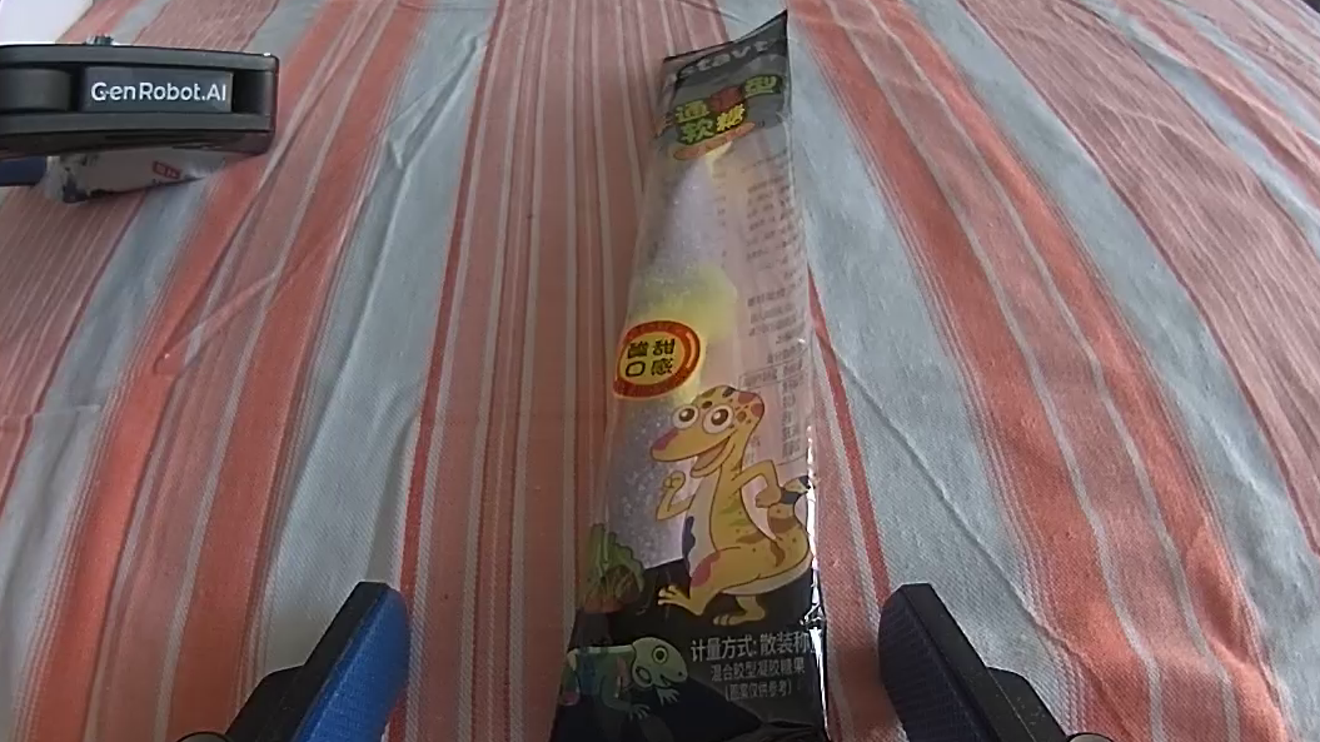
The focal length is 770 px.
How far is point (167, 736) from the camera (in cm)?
10.4
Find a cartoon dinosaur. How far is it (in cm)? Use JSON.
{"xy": [760, 546], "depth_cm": 10.3}
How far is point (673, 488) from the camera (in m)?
0.12
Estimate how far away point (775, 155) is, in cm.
16.0
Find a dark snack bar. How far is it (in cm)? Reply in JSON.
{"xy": [691, 710], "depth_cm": 9.5}
